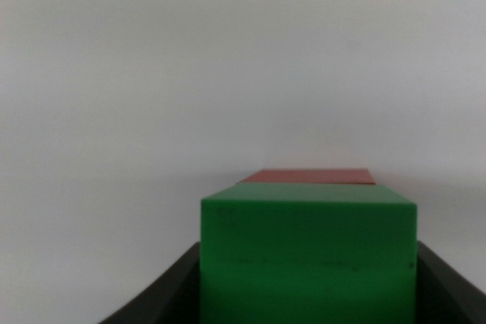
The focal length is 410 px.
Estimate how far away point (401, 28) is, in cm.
17.8
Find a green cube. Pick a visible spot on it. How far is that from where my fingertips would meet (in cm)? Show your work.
Where the fingertips would meet: at (312, 278), depth ~ 11.9 cm
Green cube: at (307, 266), depth ~ 9.0 cm
Forward = object depth - fingertip depth = 9.0 - 11.9 = -2.9 cm
Right of the fingertips ~ -0.3 cm
Down from the fingertips ~ -1.0 cm
Straight-line distance = sqrt(forward**2 + right**2 + down**2) = sqrt((-2.9)**2 + (-0.3)**2 + (-1.0)**2) = 3.1 cm
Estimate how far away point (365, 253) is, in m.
0.090
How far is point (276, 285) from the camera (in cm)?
9.0
